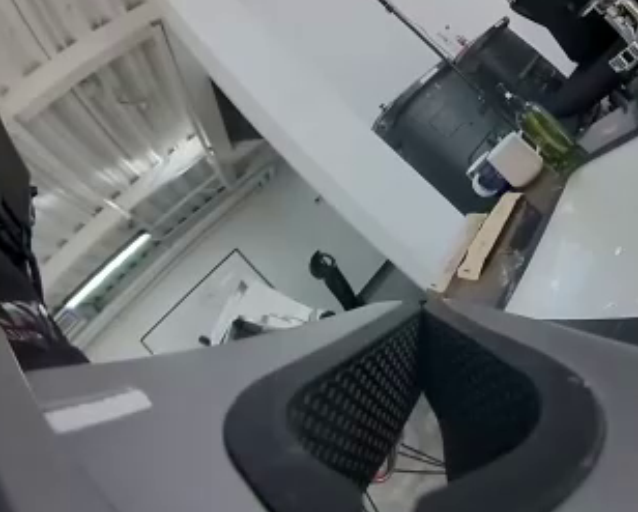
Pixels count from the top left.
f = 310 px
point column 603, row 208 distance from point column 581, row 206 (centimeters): 5.1
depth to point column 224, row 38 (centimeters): 105.3
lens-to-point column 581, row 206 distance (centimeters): 33.0
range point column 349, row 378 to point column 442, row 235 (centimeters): 102.7
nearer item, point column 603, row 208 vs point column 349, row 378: point column 349, row 378
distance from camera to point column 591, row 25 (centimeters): 81.3
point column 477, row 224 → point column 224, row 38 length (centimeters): 114.3
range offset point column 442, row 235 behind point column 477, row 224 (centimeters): 42.7
